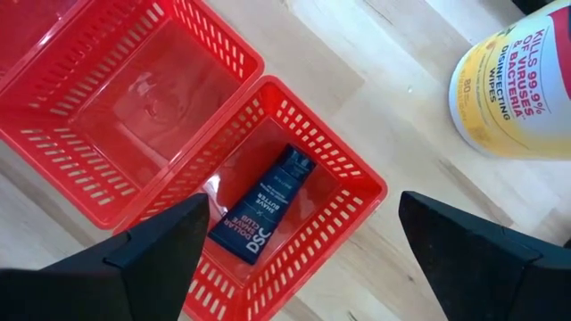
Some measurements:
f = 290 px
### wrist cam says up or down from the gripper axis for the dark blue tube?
down

